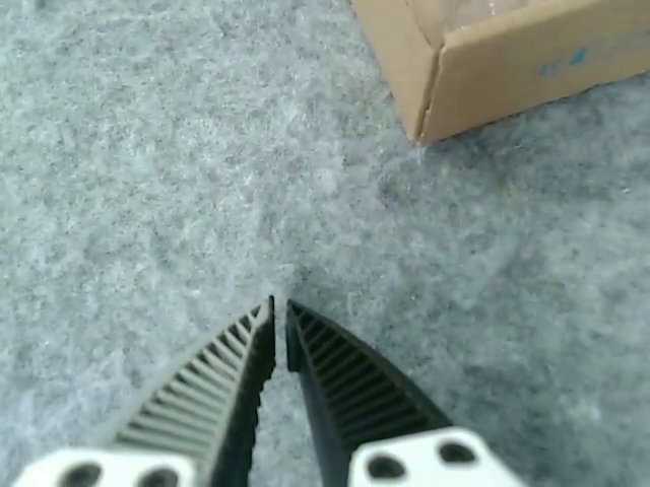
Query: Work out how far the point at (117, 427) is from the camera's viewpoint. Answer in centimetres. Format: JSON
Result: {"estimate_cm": 8.4}
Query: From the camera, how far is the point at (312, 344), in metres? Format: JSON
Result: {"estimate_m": 0.113}
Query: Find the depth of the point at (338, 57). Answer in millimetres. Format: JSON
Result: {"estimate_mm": 180}
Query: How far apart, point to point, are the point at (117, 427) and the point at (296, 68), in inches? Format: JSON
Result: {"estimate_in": 5.7}
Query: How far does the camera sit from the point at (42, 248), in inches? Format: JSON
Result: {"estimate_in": 6.8}
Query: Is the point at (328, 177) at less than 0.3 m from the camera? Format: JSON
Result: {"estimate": true}
